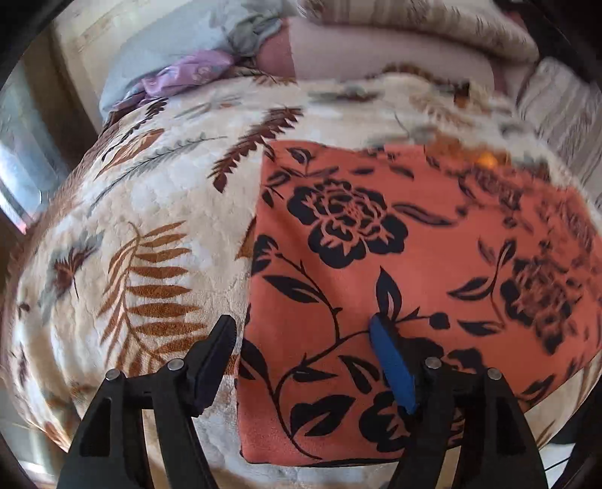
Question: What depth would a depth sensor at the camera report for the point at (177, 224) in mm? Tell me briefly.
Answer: Looking through the camera, the point at (177, 224) is about 185 millimetres away.

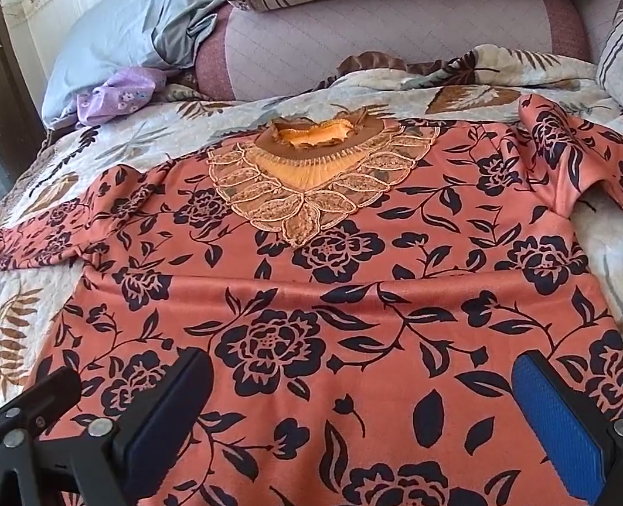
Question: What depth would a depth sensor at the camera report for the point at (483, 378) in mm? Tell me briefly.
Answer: Looking through the camera, the point at (483, 378) is about 197 millimetres away.

